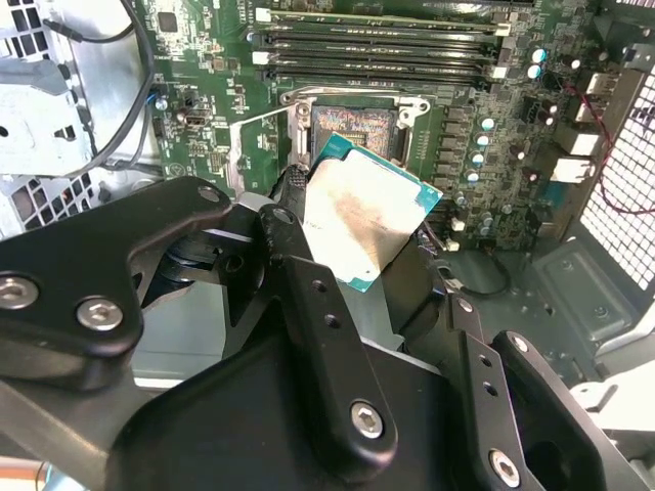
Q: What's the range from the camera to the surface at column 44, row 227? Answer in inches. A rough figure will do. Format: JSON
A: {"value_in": 3}
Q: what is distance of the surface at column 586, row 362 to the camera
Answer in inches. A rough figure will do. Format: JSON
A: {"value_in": 9}
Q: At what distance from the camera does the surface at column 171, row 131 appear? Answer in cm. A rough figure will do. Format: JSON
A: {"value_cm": 29}
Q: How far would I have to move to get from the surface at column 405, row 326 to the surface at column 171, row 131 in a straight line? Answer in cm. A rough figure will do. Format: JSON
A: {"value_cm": 24}
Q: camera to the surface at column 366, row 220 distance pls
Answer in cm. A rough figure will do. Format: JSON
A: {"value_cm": 14}
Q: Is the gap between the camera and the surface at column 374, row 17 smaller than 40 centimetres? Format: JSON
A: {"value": true}
